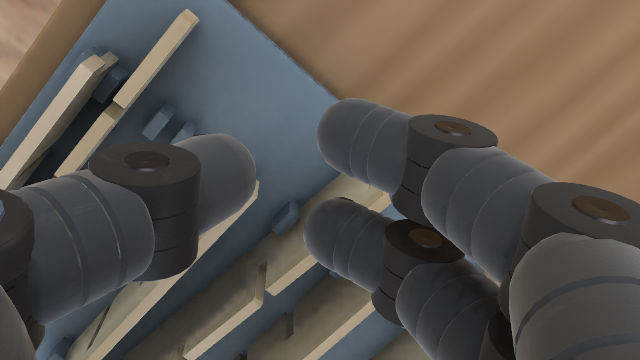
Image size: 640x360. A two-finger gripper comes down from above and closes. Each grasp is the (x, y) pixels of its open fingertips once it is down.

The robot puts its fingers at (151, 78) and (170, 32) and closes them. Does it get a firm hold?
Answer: No

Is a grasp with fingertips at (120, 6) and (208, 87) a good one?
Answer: Yes

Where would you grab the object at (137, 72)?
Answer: [[139, 26], [192, 69]]

